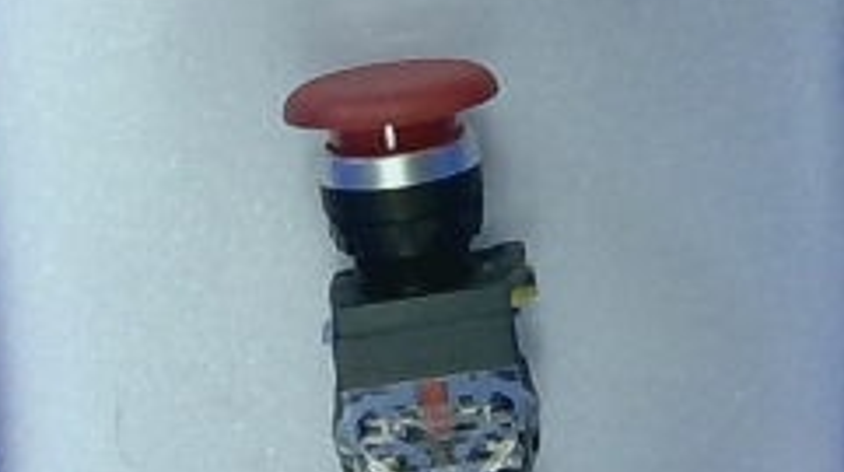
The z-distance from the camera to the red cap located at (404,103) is 10.8 inches.
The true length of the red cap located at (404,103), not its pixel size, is 1.4 inches.
